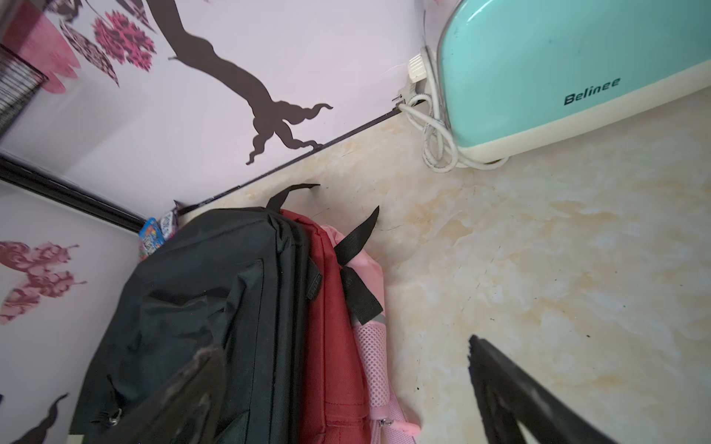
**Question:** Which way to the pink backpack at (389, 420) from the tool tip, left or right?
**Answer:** right

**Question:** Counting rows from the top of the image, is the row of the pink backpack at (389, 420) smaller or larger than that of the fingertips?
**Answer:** larger

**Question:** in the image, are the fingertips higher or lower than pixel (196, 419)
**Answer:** higher

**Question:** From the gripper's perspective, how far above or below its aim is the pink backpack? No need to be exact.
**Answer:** 7 in down

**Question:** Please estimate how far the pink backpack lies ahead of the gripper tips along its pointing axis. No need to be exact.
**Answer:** 3 in

